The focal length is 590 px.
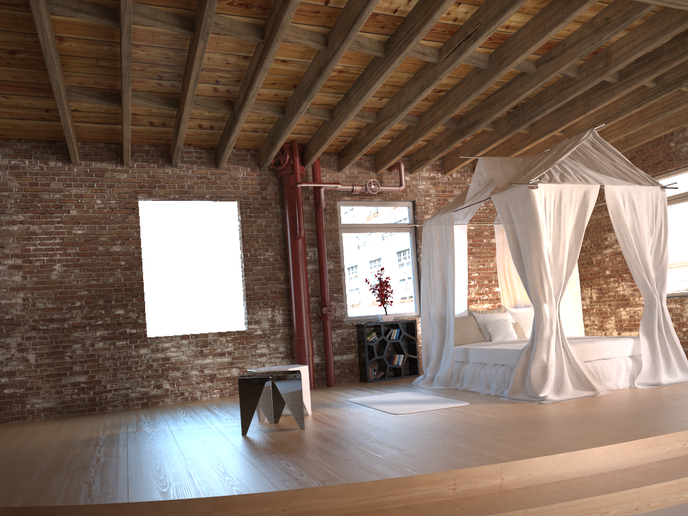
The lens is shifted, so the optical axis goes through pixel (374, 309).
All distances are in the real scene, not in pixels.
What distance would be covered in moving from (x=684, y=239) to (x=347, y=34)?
229 inches

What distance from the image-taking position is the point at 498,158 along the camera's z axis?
6741 mm

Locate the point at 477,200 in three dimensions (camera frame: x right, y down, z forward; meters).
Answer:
(1.33, -1.40, 7.63)

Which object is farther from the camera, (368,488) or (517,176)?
(517,176)

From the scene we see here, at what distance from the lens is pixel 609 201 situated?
20.0 ft

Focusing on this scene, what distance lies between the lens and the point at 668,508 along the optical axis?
11.2 feet

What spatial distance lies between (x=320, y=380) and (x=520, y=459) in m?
5.19

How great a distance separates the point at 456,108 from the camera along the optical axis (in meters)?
6.76

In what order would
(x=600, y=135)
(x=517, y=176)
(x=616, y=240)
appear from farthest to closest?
1. (x=616, y=240)
2. (x=600, y=135)
3. (x=517, y=176)

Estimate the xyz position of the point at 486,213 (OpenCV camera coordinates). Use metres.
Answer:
(1.83, -1.57, 9.67)

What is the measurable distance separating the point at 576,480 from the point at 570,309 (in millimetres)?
4661

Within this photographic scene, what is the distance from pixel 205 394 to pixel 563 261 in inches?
191

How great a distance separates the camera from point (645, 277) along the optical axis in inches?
245

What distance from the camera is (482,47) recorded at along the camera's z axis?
19.5 ft

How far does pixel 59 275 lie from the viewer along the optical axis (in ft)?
23.8

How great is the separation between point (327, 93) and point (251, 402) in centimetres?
365

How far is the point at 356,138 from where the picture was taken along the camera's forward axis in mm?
8015

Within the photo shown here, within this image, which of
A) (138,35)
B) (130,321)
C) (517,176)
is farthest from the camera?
(130,321)

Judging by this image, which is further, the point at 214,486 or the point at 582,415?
the point at 582,415

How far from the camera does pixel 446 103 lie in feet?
22.8

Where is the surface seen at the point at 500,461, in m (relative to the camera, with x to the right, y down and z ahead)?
(0.76, 0.91, 3.54)

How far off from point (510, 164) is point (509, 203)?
34.1 inches

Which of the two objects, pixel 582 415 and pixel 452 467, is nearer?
pixel 452 467
